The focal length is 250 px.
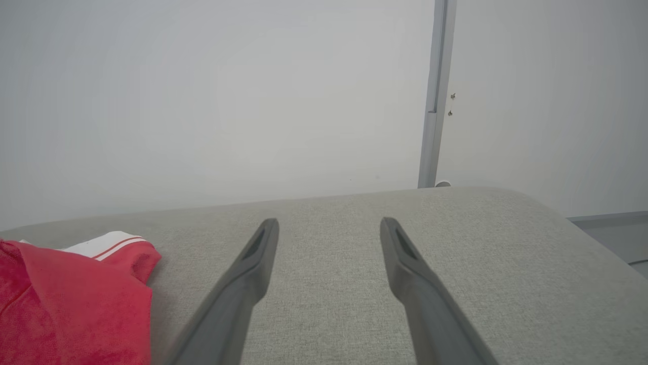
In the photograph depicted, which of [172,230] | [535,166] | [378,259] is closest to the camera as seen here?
[378,259]

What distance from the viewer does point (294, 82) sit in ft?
1.702

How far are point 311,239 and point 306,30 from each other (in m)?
0.396

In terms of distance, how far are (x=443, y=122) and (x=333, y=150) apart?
10.63 inches

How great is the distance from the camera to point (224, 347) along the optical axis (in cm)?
6.0

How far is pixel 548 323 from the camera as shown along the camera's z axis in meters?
0.207

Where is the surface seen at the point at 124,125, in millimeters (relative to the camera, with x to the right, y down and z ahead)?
(-440, -123, 543)

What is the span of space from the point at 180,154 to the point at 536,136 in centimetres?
87.2

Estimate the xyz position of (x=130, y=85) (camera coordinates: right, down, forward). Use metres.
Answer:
(-0.398, -0.199, 0.507)

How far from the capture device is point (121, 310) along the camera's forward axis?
19.3cm

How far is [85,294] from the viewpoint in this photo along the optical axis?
188mm

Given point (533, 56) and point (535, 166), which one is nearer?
point (533, 56)

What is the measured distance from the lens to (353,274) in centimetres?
27.0

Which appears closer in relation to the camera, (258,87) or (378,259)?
(378,259)

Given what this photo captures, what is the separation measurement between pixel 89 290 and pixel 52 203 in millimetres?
681

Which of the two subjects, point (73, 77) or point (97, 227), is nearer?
point (97, 227)

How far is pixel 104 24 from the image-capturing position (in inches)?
17.95

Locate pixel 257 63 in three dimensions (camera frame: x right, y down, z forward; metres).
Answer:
(-0.130, -0.237, 0.500)

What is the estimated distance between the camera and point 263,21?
470 millimetres

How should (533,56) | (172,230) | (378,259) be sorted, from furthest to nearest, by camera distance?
1. (533,56)
2. (172,230)
3. (378,259)

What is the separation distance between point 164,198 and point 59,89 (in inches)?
12.29

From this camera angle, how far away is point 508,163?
0.648 metres

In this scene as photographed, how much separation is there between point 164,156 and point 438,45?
64.8cm
